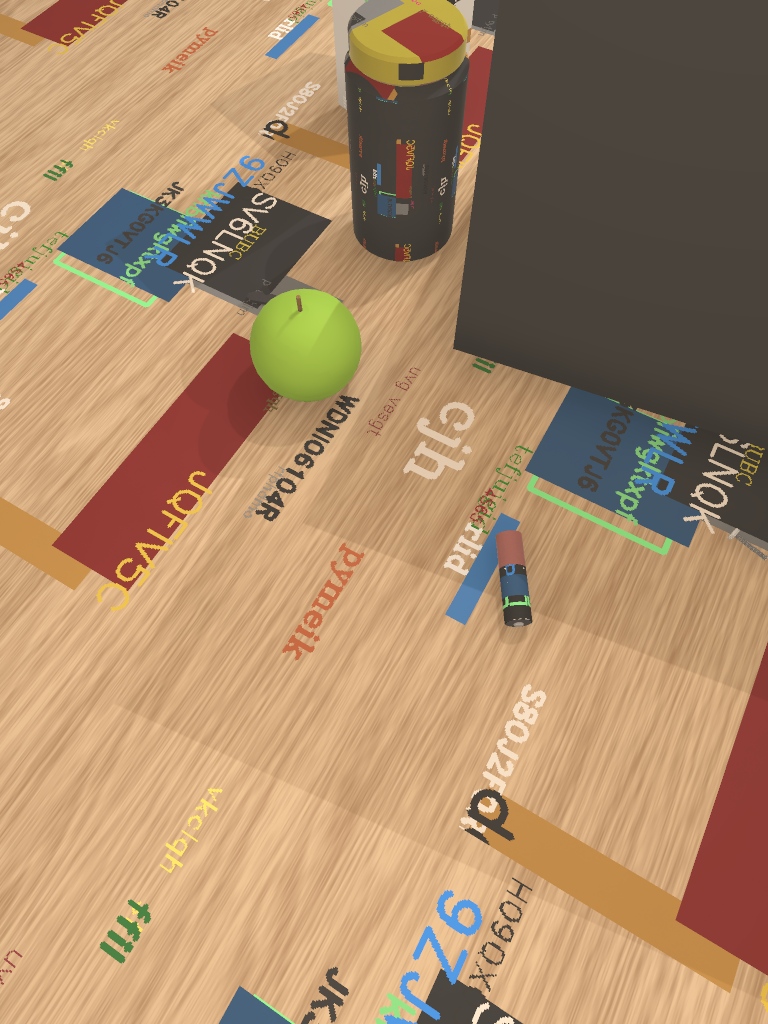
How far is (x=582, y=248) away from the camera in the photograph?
13.26 inches

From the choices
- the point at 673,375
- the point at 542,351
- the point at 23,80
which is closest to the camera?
the point at 673,375

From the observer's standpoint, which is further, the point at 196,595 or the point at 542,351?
the point at 542,351

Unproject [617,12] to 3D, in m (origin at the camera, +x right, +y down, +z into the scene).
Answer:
(0.085, -0.181, 0.246)

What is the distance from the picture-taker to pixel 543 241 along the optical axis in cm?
34.2

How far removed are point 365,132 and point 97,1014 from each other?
1.495ft

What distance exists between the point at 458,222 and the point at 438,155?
0.09 meters

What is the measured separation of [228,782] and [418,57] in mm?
376

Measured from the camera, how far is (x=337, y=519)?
1.266 ft

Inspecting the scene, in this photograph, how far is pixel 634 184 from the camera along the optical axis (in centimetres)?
29.9

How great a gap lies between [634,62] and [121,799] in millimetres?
383

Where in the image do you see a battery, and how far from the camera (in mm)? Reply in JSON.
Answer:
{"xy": [513, 579], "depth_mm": 355}

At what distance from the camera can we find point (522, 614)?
1.136 ft

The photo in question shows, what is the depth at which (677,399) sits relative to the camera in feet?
1.31

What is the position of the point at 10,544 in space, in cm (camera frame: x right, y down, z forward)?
(-20.9, 1.8, 38.0)

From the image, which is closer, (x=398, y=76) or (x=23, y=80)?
(x=398, y=76)

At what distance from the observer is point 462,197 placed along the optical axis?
501 mm

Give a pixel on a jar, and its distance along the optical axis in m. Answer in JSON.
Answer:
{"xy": [405, 123], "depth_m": 0.376}

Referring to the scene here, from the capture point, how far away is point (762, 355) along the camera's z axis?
0.35 meters
